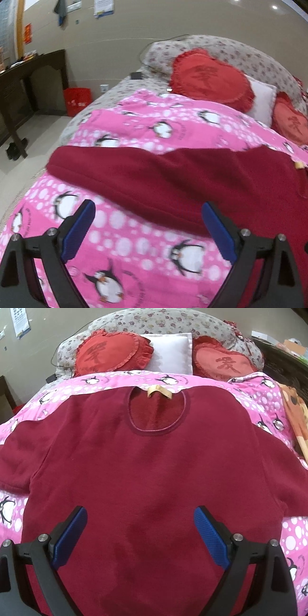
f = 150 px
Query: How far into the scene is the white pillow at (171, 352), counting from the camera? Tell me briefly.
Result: I'd say 53.3 centimeters.
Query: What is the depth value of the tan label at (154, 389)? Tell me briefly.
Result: About 21.0 centimeters from the camera.
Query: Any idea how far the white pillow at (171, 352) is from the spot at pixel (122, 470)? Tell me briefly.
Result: ~63.8 centimeters
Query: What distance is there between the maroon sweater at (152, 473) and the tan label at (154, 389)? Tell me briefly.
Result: Around 13.5 centimeters, point to point.
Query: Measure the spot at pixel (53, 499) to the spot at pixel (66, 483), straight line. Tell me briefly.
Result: ~2.9 centimeters
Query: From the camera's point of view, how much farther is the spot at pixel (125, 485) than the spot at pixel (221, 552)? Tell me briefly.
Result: 9.9 centimeters more distance.
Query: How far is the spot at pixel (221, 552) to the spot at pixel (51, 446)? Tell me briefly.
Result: Around 24.1 centimeters.
